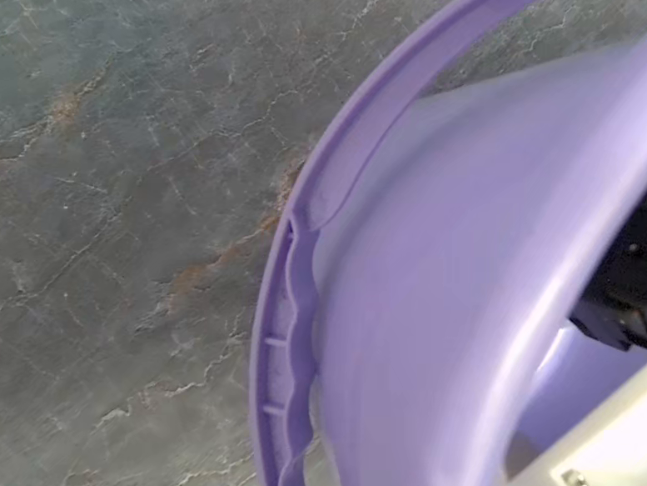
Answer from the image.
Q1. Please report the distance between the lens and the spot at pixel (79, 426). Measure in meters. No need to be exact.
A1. 0.27m or so.

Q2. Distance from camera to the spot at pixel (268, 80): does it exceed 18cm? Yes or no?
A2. Yes.

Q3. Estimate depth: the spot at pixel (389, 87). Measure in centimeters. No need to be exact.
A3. The camera is 13cm from the spot at pixel (389, 87).

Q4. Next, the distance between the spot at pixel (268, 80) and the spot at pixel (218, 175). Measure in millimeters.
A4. Close to 56mm.

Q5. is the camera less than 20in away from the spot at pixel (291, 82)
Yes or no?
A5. Yes.

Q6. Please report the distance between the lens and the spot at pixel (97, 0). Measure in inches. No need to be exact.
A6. 12in.

